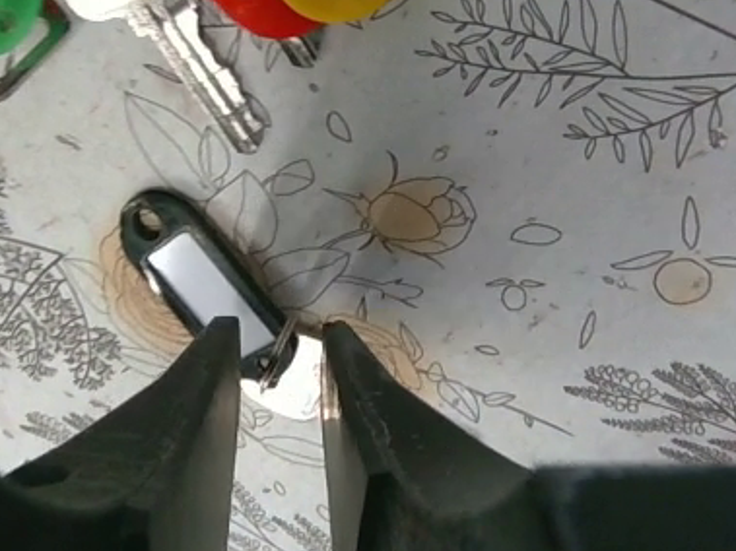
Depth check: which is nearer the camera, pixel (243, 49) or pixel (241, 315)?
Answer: Pixel (243, 49)
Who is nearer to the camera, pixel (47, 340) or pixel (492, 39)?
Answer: Pixel (492, 39)
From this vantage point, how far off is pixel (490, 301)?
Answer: 6 inches
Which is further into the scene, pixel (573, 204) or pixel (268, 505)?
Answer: Pixel (268, 505)
